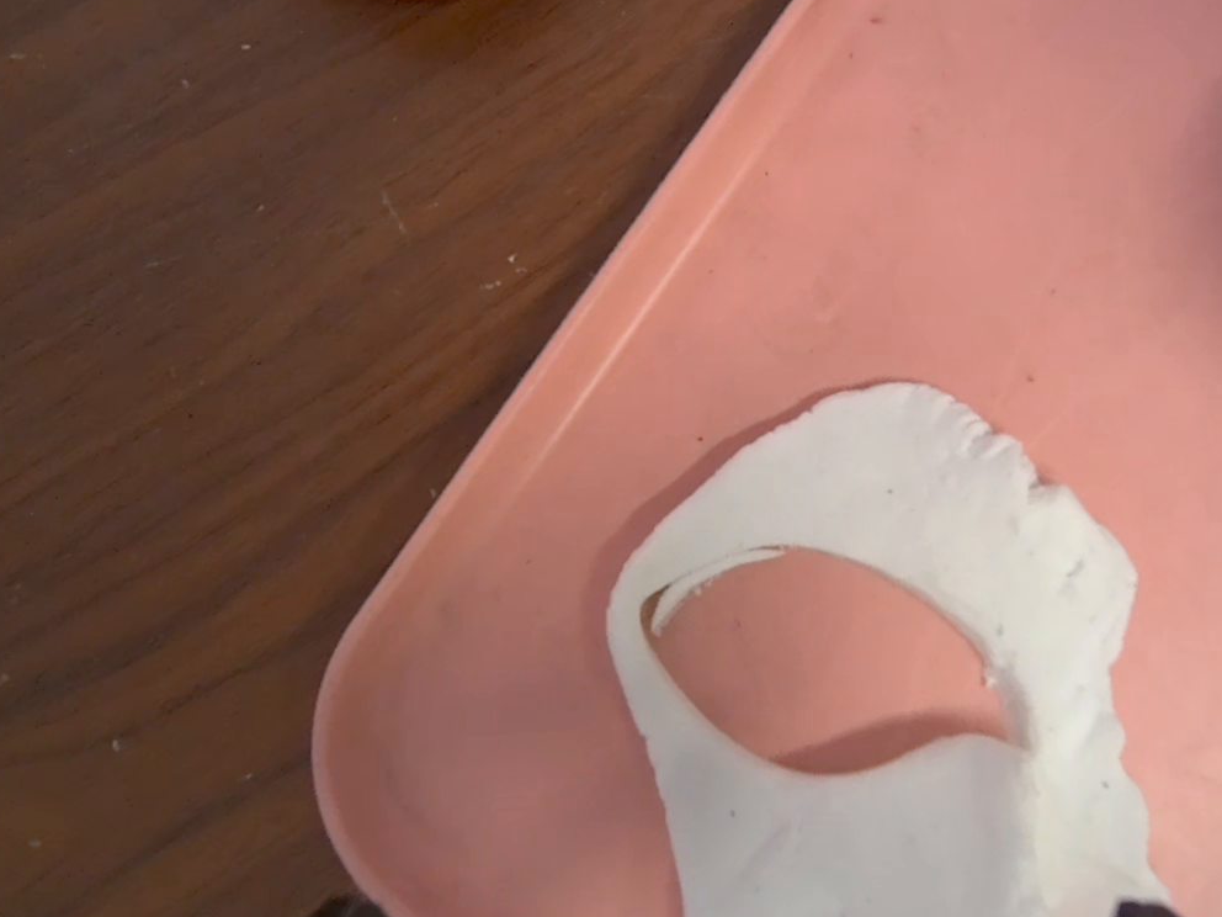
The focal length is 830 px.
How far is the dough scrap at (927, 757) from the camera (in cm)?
16.0
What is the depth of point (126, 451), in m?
0.172
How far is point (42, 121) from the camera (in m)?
0.180
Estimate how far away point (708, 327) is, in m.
0.172
